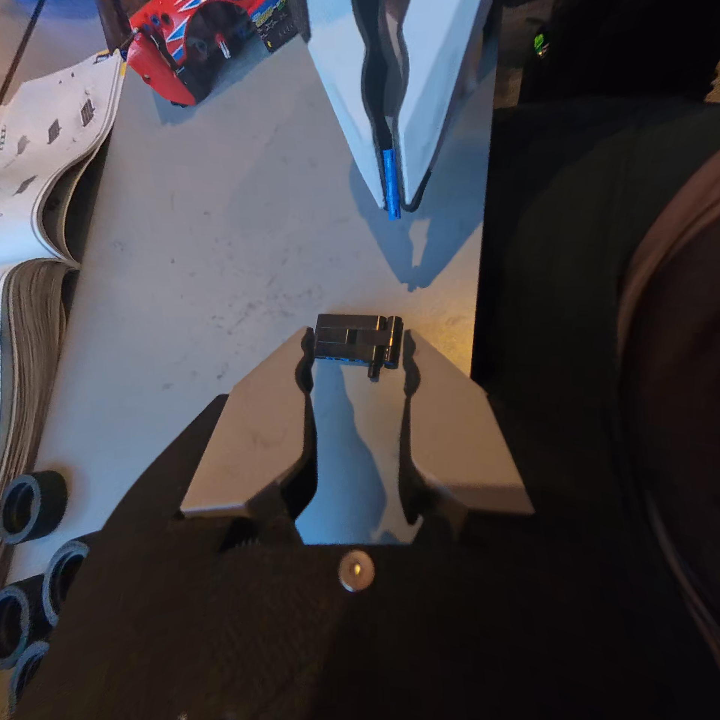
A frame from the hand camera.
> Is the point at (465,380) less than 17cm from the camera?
Yes.
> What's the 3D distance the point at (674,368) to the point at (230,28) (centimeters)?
38.6cm.
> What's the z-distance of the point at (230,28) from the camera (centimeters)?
24.1cm.
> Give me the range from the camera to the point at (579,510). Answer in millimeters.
62mm.
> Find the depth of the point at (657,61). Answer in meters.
0.578m.
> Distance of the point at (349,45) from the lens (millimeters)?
105mm.
